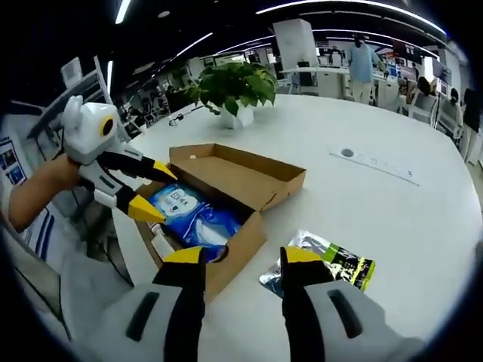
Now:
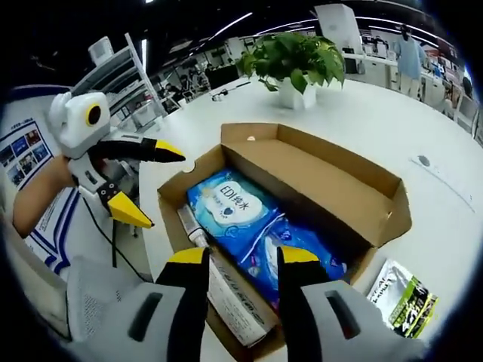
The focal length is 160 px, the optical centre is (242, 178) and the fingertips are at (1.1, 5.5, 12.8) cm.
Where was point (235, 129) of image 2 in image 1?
[181, 150]
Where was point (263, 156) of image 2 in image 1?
[200, 169]
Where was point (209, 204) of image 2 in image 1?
[162, 205]
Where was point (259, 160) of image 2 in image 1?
[197, 172]
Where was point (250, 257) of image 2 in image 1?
[188, 233]
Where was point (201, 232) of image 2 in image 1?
[159, 225]
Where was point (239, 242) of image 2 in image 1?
[181, 225]
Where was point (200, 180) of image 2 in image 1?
[157, 190]
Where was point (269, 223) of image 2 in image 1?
[199, 210]
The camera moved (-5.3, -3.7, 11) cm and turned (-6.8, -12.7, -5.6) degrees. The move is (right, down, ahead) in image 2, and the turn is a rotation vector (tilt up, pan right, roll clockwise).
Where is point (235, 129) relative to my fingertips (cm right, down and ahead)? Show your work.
Same point in image 1: (181, 150)
Lens distortion: too large to triangulate
Depth: about 30.9 cm
Right of the camera: about -1.3 cm
Down from the camera: about -9.8 cm
From the fingertips = (right, down, depth) - fingertips = (-1.3, -9.8, 30.9) - (1.1, 5.5, 12.8) = (-2.4, -15.3, 18.1) cm
If I closed now, would that point be between the fingertips? no
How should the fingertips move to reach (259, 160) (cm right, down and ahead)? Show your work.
Same point in image 1: (197, 172)
Lens distortion: too large to triangulate
Depth: about 23.9 cm
Right of the camera = (x - centre x) * depth / focal length = (259 - 242) * 23.9 / 160 = 2.5 cm
Down from the camera = (y - centre y) * depth / focal length = (160 - 178) * 23.9 / 160 = -2.7 cm
From the fingertips = (right, down, depth) - fingertips = (2.5, -2.7, 23.9) - (1.1, 5.5, 12.8) = (1.4, -8.2, 11.1) cm
If I closed now, would that point be between the fingertips? no
